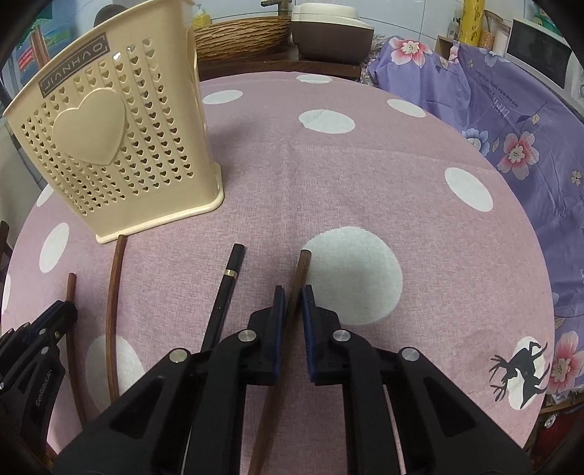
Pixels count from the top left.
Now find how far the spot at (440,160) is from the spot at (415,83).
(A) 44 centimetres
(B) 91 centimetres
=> A
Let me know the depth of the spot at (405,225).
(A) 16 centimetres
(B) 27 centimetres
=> A
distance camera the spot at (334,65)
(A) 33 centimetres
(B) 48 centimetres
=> B
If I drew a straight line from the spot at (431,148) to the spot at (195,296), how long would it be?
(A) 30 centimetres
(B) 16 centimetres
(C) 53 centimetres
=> A
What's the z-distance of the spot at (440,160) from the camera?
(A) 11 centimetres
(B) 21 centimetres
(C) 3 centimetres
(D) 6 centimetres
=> B
